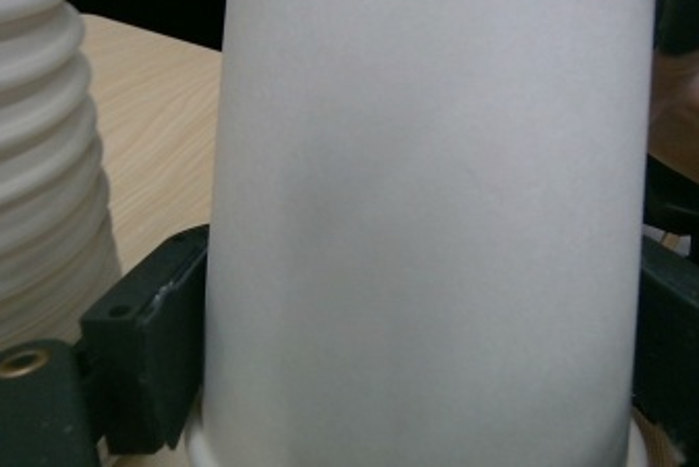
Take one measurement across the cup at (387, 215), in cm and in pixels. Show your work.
Physical span ≈ 6.4 cm
Endpoints: (215, 207), (639, 228)
Apparent span = √((639 − 215)² + (228 − 207)²) = 425 px
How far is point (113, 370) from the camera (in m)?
0.063
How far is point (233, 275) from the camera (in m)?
0.068
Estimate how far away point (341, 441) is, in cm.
6.3
